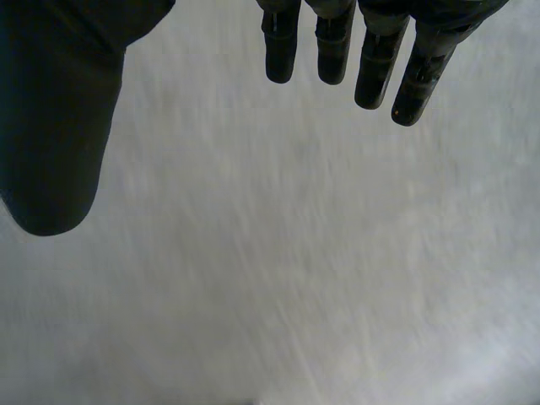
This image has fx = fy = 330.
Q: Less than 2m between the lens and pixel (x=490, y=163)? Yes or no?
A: yes
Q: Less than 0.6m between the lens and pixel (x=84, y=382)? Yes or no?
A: no
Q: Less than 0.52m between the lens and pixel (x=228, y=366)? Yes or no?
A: no
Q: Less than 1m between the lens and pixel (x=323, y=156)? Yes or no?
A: yes
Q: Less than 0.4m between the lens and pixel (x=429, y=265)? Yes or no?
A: no
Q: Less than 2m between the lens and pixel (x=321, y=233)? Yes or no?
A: yes
